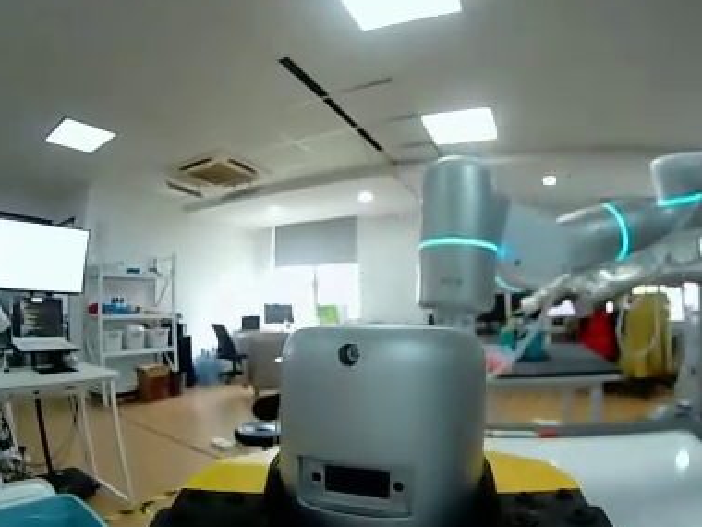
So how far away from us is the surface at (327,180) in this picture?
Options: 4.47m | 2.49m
4.47m
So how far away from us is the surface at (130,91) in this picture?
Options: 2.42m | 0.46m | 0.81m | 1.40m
2.42m
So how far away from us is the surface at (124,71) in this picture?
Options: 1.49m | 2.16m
2.16m
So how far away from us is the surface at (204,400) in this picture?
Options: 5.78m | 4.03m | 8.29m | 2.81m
4.03m
